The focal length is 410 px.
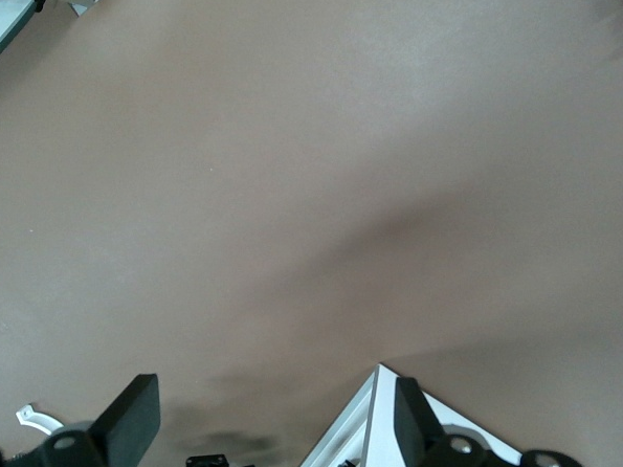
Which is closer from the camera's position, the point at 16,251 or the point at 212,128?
the point at 212,128

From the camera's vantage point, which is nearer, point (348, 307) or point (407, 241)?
point (407, 241)

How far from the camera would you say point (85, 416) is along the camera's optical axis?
71.0 centimetres

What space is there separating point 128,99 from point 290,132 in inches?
8.40

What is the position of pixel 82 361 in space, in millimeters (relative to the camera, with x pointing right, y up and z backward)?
(-385, -215, -667)

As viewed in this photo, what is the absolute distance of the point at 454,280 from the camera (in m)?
0.476

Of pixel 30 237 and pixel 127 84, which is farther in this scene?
pixel 30 237

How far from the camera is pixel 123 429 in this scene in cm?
11.9

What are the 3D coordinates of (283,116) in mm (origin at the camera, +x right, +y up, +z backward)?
(-32, 133, -465)

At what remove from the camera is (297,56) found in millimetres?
441

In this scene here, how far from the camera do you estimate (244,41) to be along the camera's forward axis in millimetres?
449

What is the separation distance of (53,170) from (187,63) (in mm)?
259

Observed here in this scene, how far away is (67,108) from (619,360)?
29.25 inches

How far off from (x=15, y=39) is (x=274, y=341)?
51.9cm

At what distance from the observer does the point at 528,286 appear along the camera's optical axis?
1.506ft

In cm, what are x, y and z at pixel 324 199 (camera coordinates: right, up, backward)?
(1.5, 4.0, -48.4)

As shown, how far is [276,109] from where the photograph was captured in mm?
465

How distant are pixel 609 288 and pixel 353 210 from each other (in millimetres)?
291

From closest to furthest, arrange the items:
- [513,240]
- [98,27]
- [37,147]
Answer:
[513,240]
[98,27]
[37,147]

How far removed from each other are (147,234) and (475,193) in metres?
0.425

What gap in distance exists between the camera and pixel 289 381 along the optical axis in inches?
22.78

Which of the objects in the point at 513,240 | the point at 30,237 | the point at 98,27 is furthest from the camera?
the point at 30,237

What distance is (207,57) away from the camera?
46.4 cm
